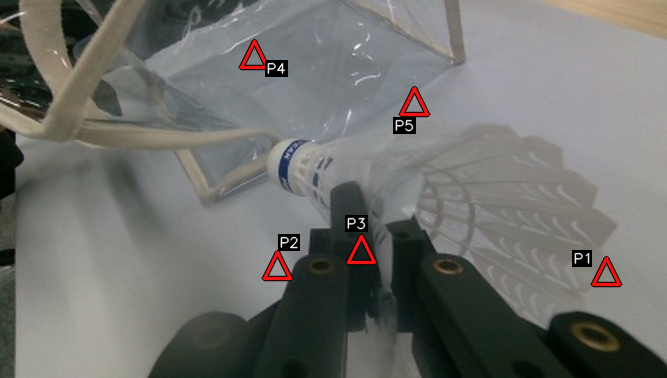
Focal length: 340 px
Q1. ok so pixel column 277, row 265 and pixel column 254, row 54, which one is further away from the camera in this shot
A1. pixel column 254, row 54

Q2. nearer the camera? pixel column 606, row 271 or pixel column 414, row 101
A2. pixel column 606, row 271

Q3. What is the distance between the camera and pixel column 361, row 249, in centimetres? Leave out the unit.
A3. 7.9

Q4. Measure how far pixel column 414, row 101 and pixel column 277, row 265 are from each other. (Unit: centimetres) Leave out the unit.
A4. 16.9

